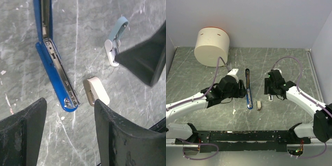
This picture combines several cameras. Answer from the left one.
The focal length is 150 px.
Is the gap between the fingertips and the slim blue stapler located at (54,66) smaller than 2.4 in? no
